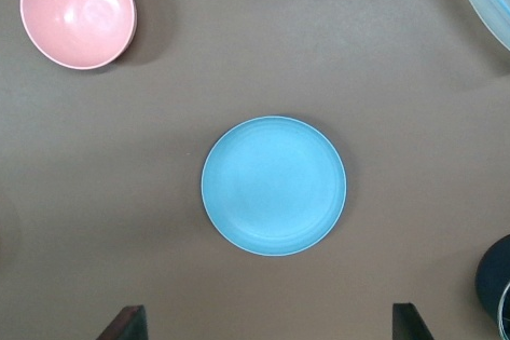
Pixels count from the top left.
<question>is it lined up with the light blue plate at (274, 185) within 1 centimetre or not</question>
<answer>nope</answer>
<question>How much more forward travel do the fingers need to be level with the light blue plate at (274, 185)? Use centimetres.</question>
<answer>42.5 centimetres</answer>
